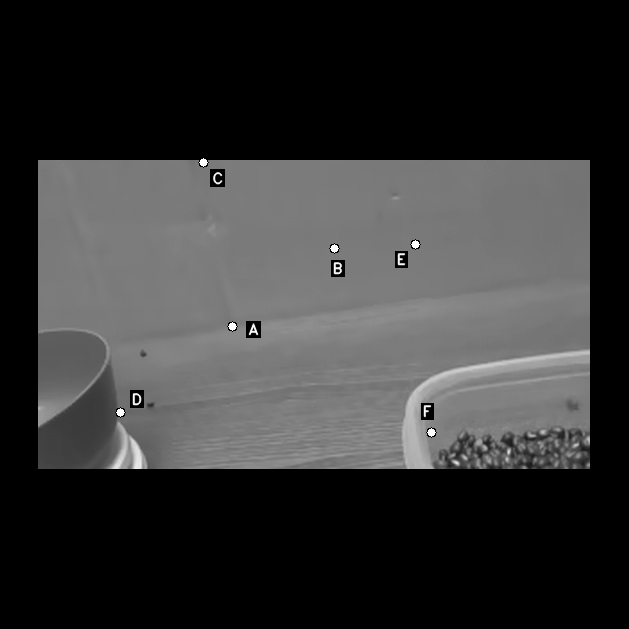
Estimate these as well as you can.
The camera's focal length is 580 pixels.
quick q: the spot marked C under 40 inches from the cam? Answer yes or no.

yes

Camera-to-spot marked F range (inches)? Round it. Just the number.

13

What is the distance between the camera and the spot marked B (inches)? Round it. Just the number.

24

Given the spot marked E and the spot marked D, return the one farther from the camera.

spot marked E

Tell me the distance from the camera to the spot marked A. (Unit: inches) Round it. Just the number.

25

